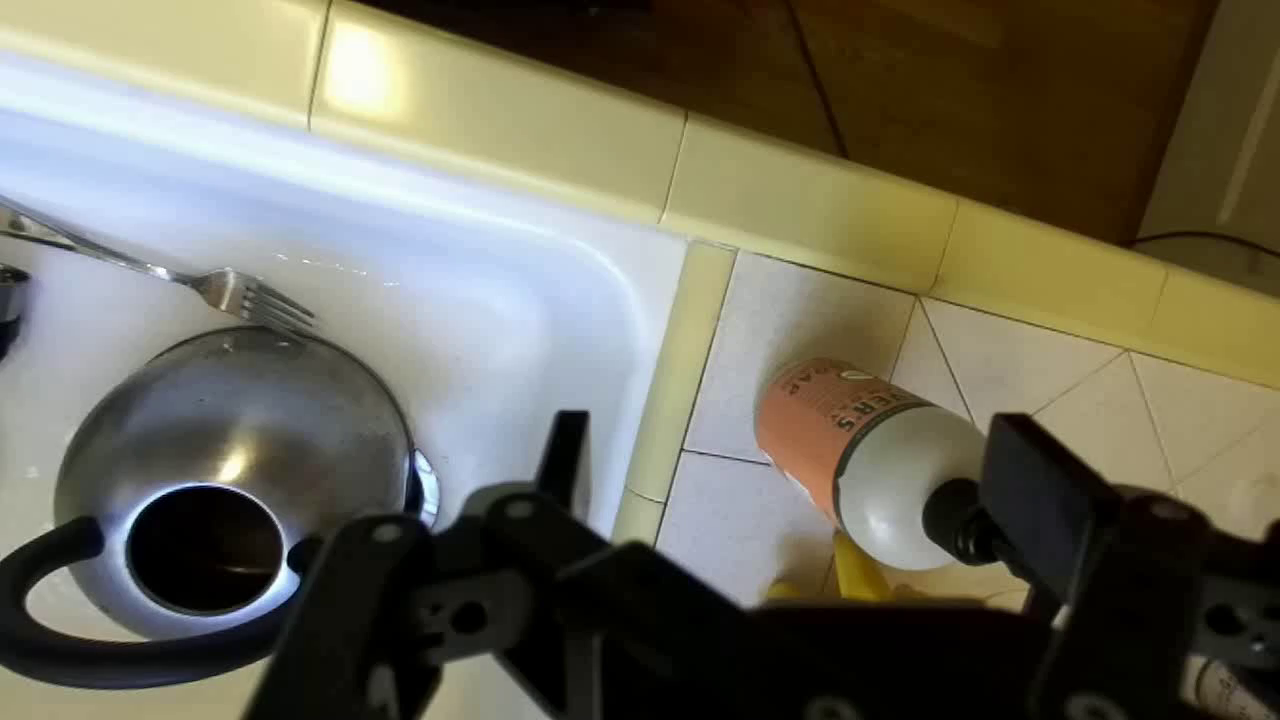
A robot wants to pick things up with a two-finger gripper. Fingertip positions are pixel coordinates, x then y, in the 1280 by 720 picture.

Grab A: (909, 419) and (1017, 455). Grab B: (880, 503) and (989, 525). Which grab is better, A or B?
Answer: B

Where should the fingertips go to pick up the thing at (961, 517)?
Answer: [[871, 563], [1015, 461]]

